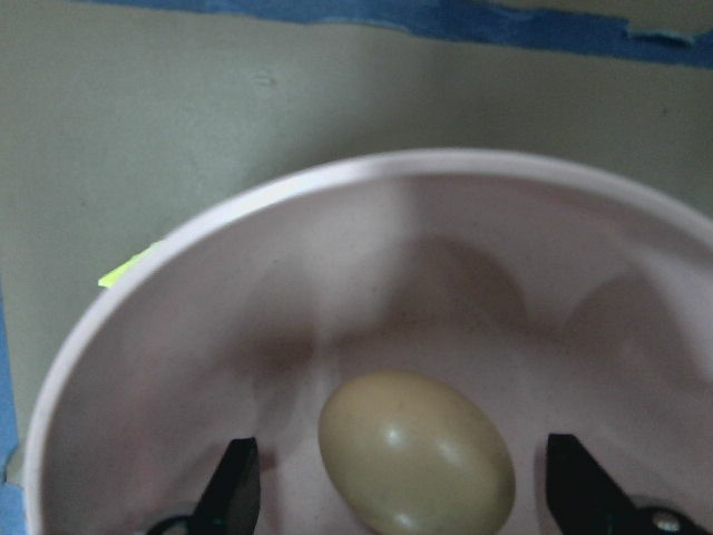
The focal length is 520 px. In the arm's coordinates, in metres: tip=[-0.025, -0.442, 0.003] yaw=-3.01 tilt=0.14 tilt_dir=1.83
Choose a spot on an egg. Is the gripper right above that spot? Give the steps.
Egg: pixel (417, 459)
Where the gripper would land: (399, 454)
Gap right in the picture ≈ 0.002 m
Gap up in the picture ≈ 0.017 m
Picture right, in the arm's axes = (cos(yaw), sin(yaw)) = (cos(-3.01), sin(-3.01)) = (-0.991, -0.131)
Picture up, in the arm's axes = (-sin(yaw), cos(yaw)) = (0.131, -0.991)
Move = gap right · picture right + gap up · picture up = 0.002 · (-0.991, -0.131) + 0.017 · (0.131, -0.991) = (0.000, -0.017) m
Goal = tip + move = (-0.025, -0.442) + (0.000, -0.017) = (-0.025, -0.459) m
Distance to move = √(0.000² + (-0.017)²) = 0.017 m
Lined up (within 0.02 m)? 0.017 < 0.02, so yes
